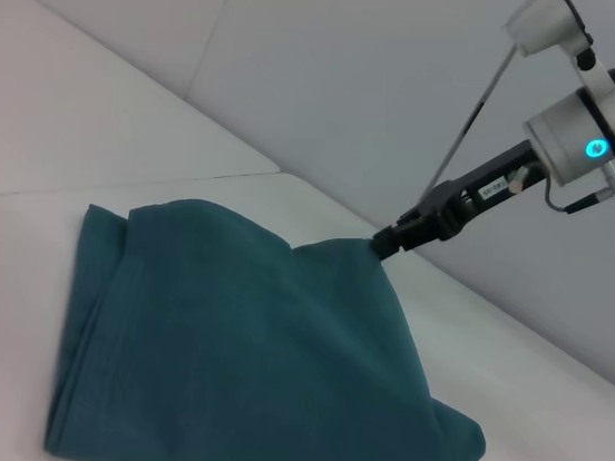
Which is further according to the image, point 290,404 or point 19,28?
point 19,28

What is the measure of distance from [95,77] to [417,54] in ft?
1.354

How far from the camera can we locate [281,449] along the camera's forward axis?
15.37 inches

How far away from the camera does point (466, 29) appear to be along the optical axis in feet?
2.653

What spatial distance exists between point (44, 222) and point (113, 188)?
0.379 feet

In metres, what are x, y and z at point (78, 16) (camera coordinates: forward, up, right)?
(1.065, 0.336, -0.358)

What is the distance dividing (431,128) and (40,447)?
635 mm

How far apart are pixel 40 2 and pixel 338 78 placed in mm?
535

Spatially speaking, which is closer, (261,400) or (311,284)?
(261,400)

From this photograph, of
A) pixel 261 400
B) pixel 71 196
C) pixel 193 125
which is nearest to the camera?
pixel 261 400

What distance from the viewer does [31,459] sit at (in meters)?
0.305

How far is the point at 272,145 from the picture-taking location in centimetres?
94.1

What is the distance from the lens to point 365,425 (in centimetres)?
43.8

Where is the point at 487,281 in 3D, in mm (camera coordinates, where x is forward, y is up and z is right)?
(830, -61, 217)

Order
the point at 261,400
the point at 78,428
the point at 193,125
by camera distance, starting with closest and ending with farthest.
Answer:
the point at 78,428 → the point at 261,400 → the point at 193,125

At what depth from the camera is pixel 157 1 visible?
0.998m

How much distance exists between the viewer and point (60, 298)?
42.3 cm

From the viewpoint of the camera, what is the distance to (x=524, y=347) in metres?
0.744

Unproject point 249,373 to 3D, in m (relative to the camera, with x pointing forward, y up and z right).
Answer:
(0.438, -0.093, -0.038)

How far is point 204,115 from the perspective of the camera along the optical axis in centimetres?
97.5

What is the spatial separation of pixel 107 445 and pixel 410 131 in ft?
2.010

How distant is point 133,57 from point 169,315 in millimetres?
679

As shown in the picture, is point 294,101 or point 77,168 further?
point 294,101
